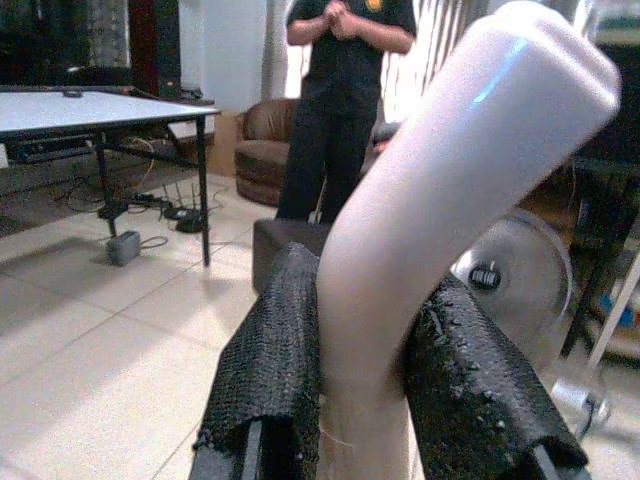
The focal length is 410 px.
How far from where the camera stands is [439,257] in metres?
0.06

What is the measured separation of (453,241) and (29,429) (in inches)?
43.81

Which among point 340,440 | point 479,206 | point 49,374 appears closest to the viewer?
point 479,206

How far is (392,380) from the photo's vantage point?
76mm

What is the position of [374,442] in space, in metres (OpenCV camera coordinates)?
(0.011, 0.043, 0.083)

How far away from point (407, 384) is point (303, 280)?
0.090ft

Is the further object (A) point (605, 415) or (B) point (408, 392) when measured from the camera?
(A) point (605, 415)

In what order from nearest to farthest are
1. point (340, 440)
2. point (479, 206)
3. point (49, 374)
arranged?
point (479, 206) < point (340, 440) < point (49, 374)

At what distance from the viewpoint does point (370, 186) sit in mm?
69

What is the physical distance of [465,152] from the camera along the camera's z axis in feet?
0.20

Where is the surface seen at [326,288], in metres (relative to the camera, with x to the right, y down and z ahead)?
(0.001, 0.009, 0.072)

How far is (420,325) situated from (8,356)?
1291 mm

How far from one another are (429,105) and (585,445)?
1.16 metres

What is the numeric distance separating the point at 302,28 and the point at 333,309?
1469mm

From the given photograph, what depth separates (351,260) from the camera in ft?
0.22

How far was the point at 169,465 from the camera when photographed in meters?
0.83

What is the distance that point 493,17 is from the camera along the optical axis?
6.3 centimetres

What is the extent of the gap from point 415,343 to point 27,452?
1066mm

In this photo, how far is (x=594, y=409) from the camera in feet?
3.31

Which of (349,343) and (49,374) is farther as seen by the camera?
(49,374)

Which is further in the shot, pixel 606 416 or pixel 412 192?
pixel 606 416

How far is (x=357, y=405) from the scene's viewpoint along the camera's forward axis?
7.8 cm

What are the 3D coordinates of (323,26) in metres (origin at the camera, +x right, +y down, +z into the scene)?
(0.011, -0.681, 1.312)
